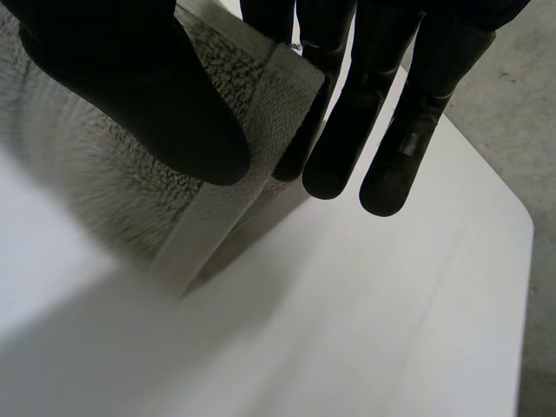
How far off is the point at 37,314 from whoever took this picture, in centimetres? The camera sees the point at 37,314 at a depth of 15.6 cm.
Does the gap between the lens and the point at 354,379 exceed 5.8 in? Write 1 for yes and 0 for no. 1
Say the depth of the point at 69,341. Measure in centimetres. The point at 69,341 has a depth from the camera of 15.9 cm.
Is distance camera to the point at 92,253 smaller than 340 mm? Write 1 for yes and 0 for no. 1
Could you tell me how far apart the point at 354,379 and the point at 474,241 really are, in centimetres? The real-world distance between the point at 354,379 and the point at 474,241 is approximately 29.3 cm.
